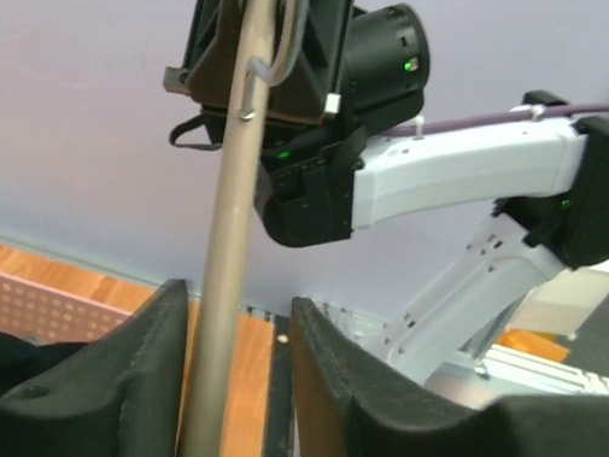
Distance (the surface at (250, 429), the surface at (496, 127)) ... 0.416 m.
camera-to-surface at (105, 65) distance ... 0.693 m.
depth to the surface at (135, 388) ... 0.080 m.
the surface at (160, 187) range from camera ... 0.777 m.
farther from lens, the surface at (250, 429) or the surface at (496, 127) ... The surface at (250, 429).
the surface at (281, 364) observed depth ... 0.721 m.
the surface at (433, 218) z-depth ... 0.799 m.
